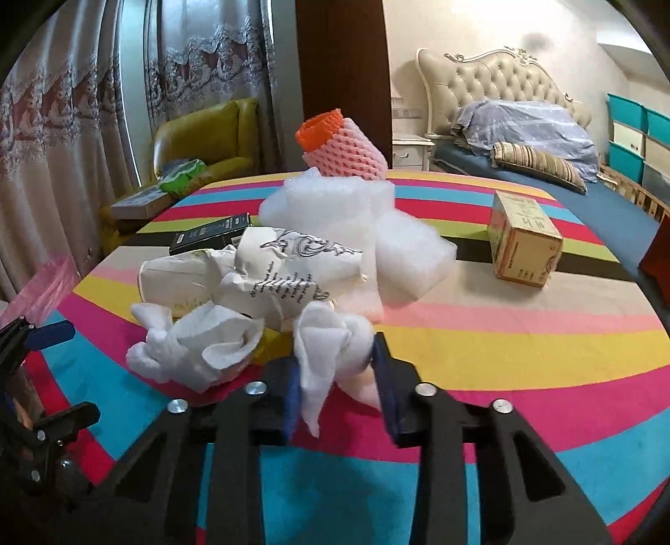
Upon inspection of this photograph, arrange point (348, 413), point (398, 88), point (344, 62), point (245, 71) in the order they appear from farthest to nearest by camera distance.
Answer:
1. point (398, 88)
2. point (245, 71)
3. point (344, 62)
4. point (348, 413)

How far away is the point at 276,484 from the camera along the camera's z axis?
0.090 m

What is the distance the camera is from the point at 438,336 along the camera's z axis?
156 mm

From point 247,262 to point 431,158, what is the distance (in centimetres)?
193.1

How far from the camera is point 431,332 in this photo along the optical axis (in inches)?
6.28

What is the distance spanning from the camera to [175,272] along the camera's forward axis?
0.524 ft

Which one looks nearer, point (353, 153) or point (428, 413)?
point (428, 413)

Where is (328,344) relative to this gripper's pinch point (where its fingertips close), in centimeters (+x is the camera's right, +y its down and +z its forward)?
(-0.5, -0.9, -2.5)

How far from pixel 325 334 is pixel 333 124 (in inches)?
8.59

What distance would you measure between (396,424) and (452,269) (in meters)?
0.169

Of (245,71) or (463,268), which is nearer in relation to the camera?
(463,268)

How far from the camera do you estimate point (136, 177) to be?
1306mm

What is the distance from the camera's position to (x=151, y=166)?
1.437 metres

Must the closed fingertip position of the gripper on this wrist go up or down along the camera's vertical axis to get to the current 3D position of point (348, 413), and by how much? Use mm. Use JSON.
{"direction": "down", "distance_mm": 33}

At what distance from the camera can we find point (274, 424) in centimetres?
6.5

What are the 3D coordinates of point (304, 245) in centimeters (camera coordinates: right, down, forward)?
(-1.6, -1.6, 12.6)

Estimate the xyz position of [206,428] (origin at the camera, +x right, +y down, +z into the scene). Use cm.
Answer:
(-4.0, 4.6, 6.1)

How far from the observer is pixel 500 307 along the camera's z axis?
0.168 meters

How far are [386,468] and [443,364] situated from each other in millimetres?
70

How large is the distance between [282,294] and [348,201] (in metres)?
0.072

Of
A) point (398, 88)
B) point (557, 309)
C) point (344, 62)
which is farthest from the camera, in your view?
point (398, 88)

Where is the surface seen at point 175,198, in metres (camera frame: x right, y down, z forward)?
(-0.825, -0.407, 1.085)

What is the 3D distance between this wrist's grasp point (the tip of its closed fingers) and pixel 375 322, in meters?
0.049

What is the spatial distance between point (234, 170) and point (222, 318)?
1.233 meters

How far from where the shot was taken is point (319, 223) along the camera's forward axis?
156mm

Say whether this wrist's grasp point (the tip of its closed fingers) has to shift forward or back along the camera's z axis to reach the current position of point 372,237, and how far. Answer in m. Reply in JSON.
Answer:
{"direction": "forward", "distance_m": 0.038}

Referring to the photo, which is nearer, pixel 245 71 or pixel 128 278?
pixel 128 278
